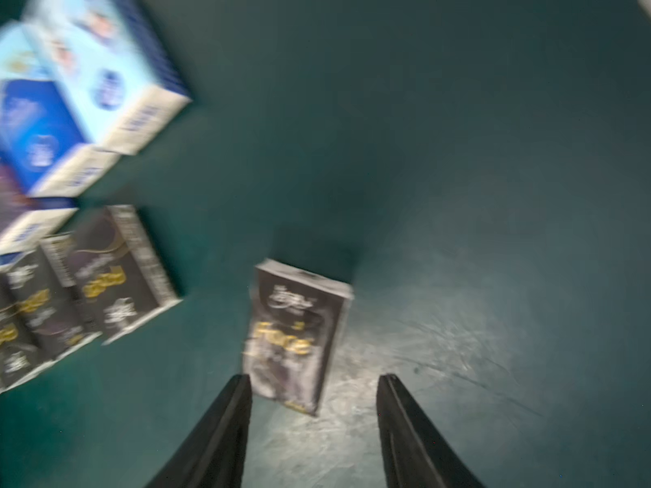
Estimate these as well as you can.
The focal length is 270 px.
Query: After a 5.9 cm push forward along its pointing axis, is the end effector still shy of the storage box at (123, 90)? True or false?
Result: true
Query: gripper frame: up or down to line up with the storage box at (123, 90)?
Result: Shift up.
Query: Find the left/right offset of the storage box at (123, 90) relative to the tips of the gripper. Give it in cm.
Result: 9 cm left or so.
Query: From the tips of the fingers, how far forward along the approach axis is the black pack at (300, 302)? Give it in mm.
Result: 40 mm more.
